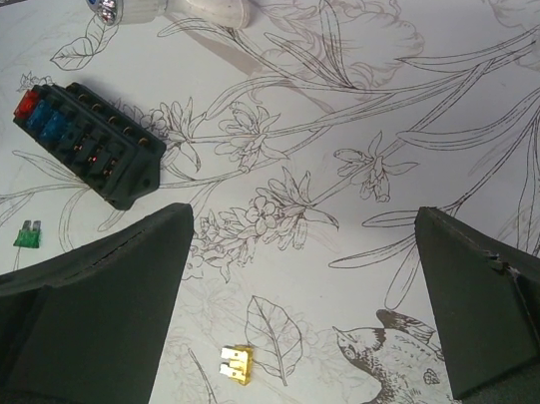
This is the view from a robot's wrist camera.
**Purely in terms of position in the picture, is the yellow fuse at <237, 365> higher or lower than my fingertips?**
Lower

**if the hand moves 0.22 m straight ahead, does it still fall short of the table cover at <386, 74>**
Nope

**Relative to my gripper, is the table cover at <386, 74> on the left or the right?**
Right

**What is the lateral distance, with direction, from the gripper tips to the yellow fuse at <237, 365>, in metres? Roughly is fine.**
Left by 0.04 m

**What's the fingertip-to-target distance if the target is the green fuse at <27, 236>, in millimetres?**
Roughly 236 mm

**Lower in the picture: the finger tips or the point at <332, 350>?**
The point at <332, 350>

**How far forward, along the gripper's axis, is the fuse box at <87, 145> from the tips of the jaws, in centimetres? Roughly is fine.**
Roughly 8 cm

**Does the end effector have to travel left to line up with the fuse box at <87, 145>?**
Yep

